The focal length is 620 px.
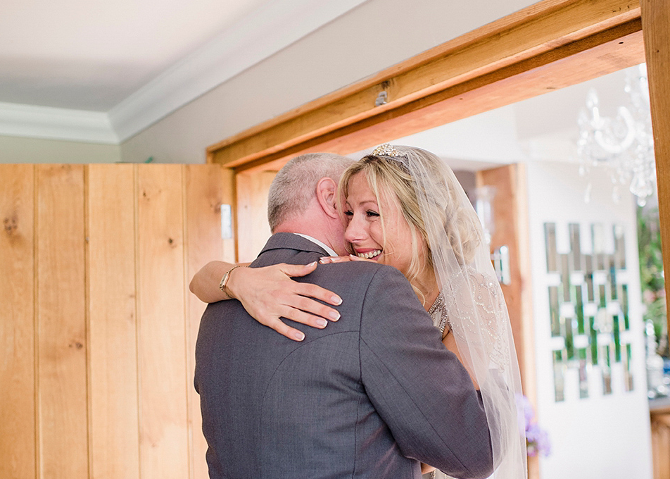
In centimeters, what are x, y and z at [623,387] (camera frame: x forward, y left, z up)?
(425, -198, -102)

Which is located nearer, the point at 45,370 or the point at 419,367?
the point at 419,367

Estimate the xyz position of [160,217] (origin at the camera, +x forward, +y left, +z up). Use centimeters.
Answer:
(249, 70, 9)

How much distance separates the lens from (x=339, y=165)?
1.58 m

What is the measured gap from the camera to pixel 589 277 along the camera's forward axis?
13.6ft

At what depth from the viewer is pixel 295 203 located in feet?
4.77

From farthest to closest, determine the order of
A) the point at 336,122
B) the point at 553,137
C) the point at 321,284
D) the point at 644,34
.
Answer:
the point at 553,137 → the point at 336,122 → the point at 321,284 → the point at 644,34

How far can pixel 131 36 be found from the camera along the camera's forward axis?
2408 millimetres

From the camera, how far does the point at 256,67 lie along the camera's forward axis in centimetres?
245

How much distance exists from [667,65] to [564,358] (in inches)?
127

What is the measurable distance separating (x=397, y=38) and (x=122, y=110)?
202 cm

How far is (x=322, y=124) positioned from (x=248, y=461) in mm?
1190

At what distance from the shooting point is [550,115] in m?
3.78

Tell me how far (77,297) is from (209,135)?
2.93 ft

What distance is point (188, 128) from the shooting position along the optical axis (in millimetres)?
2939

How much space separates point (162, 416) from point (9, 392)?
0.57m

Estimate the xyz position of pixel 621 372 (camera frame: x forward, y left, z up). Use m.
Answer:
(4.27, -1.98, -0.92)

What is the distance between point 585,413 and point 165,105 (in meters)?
3.18

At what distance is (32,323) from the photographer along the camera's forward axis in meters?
2.37

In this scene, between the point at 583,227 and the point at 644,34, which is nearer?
the point at 644,34

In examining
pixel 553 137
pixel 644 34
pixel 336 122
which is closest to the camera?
pixel 644 34

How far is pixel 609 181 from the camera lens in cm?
441
